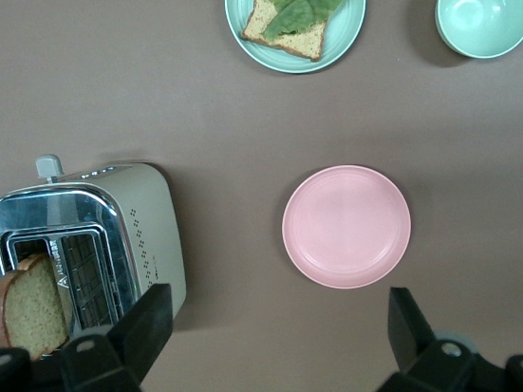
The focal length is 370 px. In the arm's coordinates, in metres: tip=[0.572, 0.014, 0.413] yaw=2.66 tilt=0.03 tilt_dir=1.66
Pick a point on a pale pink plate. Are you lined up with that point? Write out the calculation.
Pale pink plate: pixel (347, 226)
Spot straight below the gripper: (292, 177)
Offset right in the image ≈ 0.086 m
Offset up in the image ≈ -0.080 m
Image right, in the arm's axes = (cos(yaw), sin(yaw)) = (cos(2.66), sin(2.66)) = (-0.886, 0.463)
Image up, in the arm's axes = (-sin(yaw), cos(yaw)) = (-0.463, -0.886)
Move = offset right * image right + offset up * image up = 0.086 * (-0.886, 0.463) + (-0.080) * (-0.463, -0.886) = (-0.039, 0.111) m
Target = tip + move = (0.572, 0.014) + (-0.039, 0.111) = (0.533, 0.125) m
Distance to move = sqrt((-0.039)^2 + 0.111^2) = 0.118 m
Lined up (within 0.02 m)? 0.118 >= 0.02, so no
